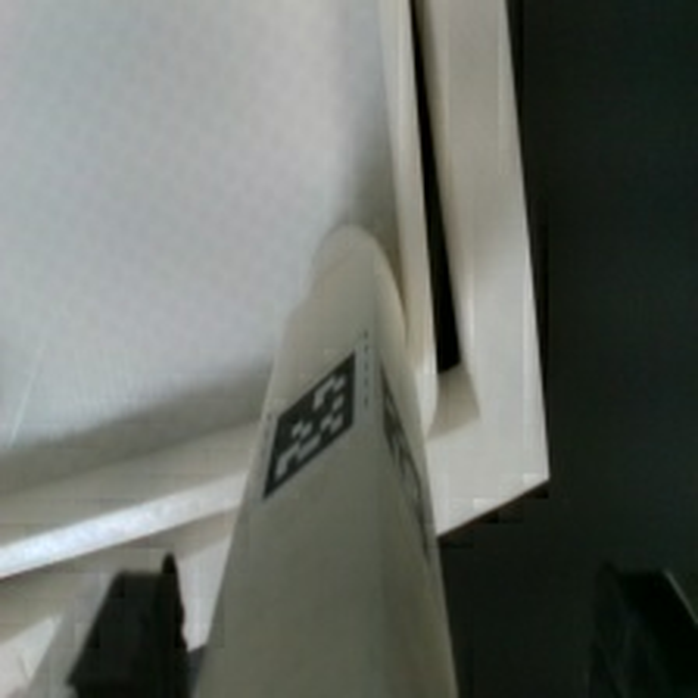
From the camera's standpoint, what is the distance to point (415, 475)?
0.108 metres

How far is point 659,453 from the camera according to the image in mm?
195

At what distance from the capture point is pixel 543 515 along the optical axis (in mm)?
198

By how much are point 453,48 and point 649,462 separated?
12.8 centimetres

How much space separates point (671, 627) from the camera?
0.073m

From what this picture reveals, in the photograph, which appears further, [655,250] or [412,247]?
[655,250]

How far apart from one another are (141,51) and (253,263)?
5.3 centimetres

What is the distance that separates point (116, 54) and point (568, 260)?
16.1cm

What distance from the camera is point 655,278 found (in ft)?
0.598

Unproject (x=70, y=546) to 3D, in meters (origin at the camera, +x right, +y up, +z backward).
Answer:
(-0.099, -0.040, -0.173)

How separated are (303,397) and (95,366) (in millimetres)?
120

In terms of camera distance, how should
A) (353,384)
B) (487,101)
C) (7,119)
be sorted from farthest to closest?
(7,119) > (487,101) > (353,384)

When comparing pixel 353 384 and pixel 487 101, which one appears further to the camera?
pixel 487 101

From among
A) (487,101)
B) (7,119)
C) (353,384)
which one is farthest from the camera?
(7,119)

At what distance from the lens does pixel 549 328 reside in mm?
184

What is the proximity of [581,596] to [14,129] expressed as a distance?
0.234 meters

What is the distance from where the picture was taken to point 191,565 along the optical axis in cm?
17.1

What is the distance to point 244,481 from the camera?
0.169m

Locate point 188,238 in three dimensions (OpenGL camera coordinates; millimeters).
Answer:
(-58, 21, -173)

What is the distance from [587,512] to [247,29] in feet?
0.540

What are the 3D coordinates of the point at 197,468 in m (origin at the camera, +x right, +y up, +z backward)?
(-0.055, -0.025, -0.175)

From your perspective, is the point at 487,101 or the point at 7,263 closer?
the point at 487,101

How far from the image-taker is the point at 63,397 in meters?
0.181
